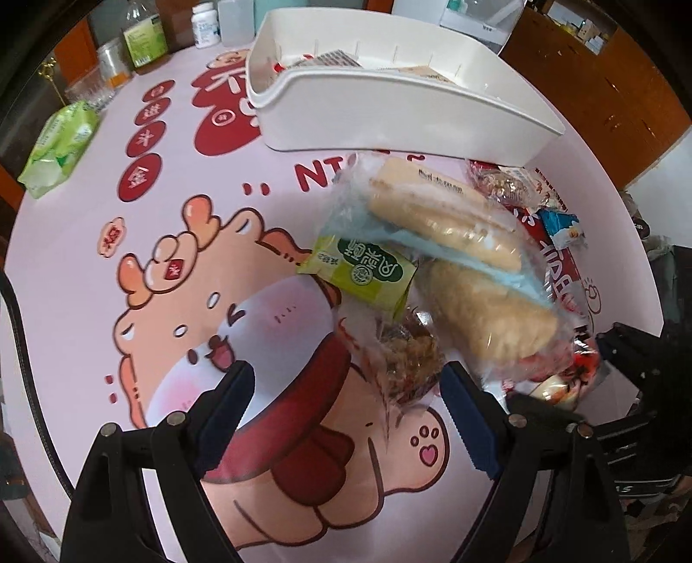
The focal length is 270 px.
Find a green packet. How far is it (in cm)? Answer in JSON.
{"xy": [376, 274], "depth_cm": 16.0}
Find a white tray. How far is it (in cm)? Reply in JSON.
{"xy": [493, 118], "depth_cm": 16.4}
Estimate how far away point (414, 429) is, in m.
0.152
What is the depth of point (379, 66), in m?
0.271
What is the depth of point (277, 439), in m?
0.140
